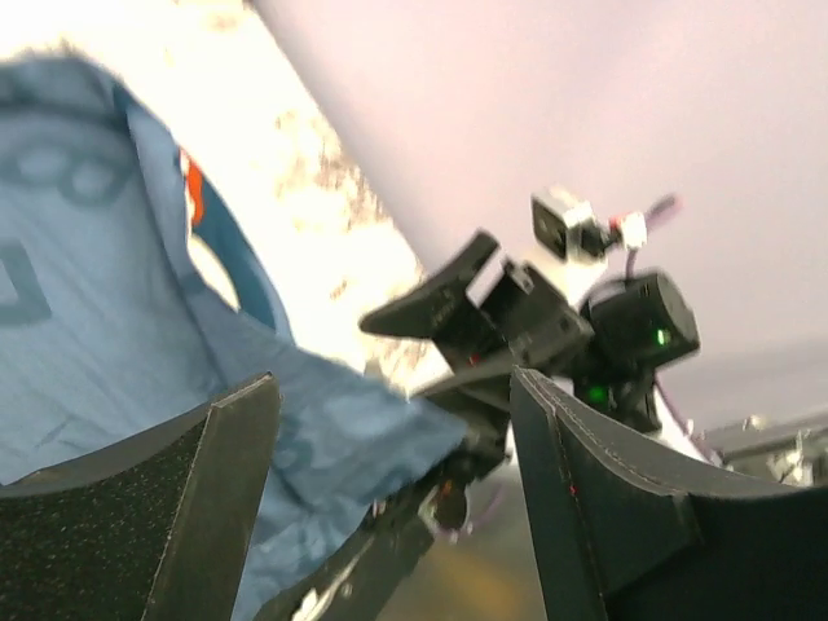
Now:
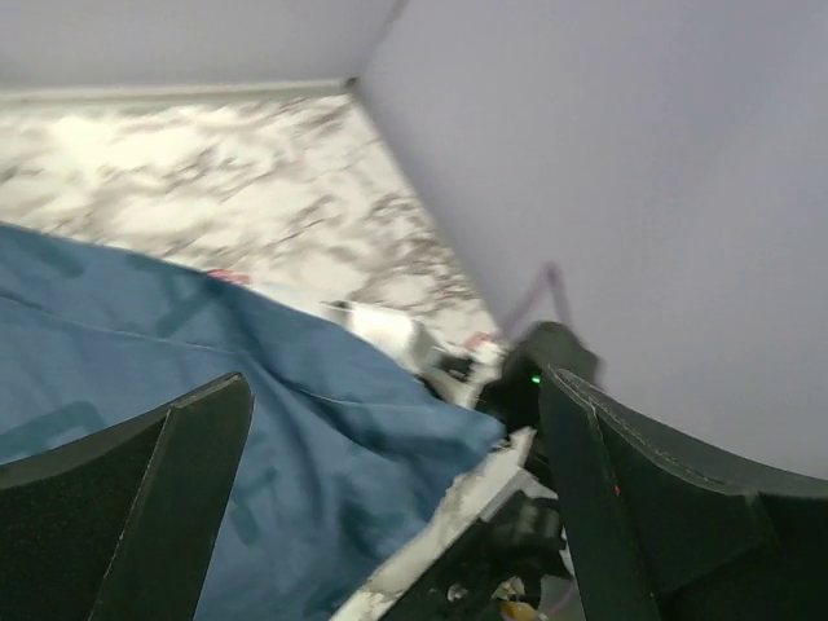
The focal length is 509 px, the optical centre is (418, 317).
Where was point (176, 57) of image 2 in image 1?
out of view
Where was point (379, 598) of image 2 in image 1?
hidden
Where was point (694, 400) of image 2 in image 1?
hidden
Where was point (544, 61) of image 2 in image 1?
out of view
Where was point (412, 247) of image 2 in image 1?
[320, 164]
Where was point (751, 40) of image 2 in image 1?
out of view
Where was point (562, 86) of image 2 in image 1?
out of view
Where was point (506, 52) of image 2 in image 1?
out of view
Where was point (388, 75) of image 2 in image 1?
out of view
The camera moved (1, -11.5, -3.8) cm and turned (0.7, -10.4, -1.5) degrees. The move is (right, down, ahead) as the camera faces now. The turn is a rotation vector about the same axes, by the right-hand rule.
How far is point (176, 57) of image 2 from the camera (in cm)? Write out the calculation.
Same point in image 1: out of view, so can't triangulate
Depth by eye: about 67.3 cm
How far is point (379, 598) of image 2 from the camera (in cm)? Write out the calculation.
Same point in image 1: hidden, so can't triangulate
Depth by eye: about 58.1 cm
